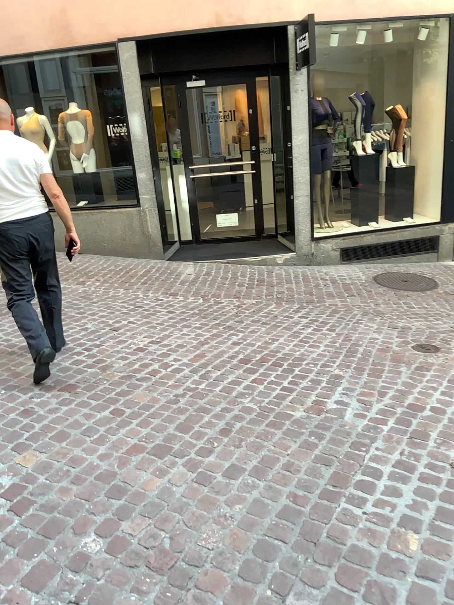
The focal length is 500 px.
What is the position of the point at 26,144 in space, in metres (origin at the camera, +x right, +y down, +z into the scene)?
(-1.21, -0.94, 3.02)

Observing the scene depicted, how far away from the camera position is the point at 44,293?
3316 millimetres

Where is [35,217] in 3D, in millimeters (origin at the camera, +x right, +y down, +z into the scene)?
(-1185, -513, 3096)

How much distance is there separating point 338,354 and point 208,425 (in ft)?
4.36

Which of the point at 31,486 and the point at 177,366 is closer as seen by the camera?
the point at 31,486

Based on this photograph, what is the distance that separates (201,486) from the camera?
218 cm

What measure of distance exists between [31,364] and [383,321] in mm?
2828

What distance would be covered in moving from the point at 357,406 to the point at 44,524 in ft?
5.57

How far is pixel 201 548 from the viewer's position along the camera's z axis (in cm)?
188

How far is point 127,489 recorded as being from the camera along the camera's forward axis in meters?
2.18

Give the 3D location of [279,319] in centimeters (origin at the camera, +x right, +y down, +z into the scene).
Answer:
(44, 16, 436)

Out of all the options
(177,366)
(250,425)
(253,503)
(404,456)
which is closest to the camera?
(253,503)

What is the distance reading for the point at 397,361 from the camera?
3461 mm

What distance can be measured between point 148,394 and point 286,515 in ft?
3.98

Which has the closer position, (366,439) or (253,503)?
(253,503)

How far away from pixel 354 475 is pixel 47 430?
1546 millimetres

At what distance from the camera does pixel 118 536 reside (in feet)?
6.39

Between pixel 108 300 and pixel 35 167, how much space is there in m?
1.93

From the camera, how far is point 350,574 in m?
1.74

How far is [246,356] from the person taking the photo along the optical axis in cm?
353

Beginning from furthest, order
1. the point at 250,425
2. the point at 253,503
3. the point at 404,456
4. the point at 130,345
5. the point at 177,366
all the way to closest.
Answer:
the point at 130,345 → the point at 177,366 → the point at 250,425 → the point at 404,456 → the point at 253,503

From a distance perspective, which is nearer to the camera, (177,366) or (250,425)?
(250,425)

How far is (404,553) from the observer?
71.3 inches
